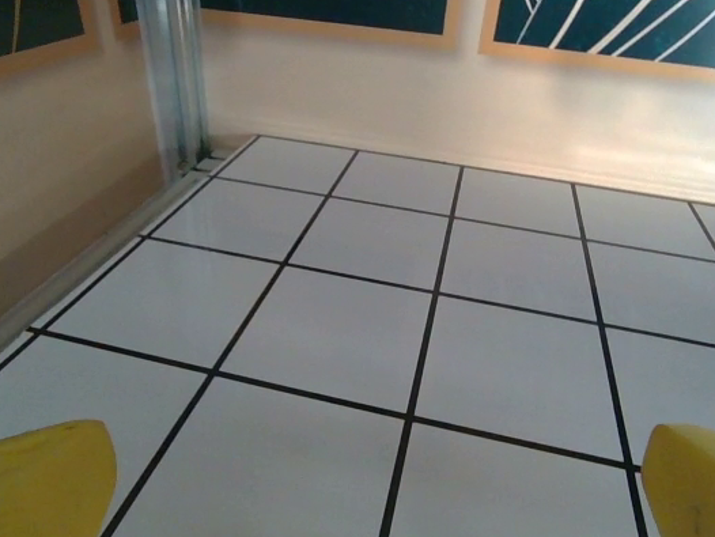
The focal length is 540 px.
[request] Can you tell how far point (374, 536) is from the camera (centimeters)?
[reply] 20.7 cm
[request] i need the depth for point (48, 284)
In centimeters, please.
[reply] 33.0 cm
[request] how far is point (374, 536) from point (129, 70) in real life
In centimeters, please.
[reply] 41.1 cm
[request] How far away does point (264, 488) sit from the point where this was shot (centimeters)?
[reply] 22.1 cm
